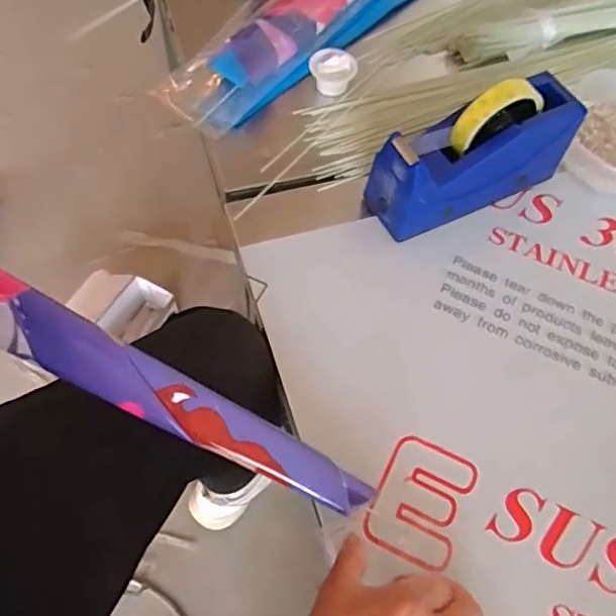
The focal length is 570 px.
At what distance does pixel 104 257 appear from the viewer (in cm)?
104.9

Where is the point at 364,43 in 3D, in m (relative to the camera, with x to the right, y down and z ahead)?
(0.069, -0.324, 0.699)

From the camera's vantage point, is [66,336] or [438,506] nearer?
[66,336]

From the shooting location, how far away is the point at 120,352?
1.263ft

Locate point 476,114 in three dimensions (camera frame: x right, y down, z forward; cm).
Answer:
(15.2, -17.5, 51.4)

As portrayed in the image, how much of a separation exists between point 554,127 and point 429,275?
0.179 metres

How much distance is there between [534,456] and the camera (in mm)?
475

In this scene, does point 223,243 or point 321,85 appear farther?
point 223,243

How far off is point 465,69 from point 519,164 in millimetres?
222

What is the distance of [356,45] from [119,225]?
1.944ft

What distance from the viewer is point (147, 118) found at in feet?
3.976

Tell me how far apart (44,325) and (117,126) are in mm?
955

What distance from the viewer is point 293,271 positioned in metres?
0.550

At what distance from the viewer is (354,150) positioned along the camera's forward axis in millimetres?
622

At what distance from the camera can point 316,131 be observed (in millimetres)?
630

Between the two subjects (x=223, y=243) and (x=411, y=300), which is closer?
(x=411, y=300)

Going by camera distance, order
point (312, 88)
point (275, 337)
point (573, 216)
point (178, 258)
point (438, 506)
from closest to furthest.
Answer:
point (438, 506), point (275, 337), point (573, 216), point (312, 88), point (178, 258)

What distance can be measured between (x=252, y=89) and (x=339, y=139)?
0.352ft

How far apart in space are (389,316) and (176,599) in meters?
0.551

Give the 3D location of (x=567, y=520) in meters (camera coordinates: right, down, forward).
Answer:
(0.205, 0.169, 0.451)

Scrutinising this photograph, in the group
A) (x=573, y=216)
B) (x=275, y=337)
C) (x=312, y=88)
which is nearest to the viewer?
(x=275, y=337)

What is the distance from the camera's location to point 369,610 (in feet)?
1.175

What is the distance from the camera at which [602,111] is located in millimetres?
655
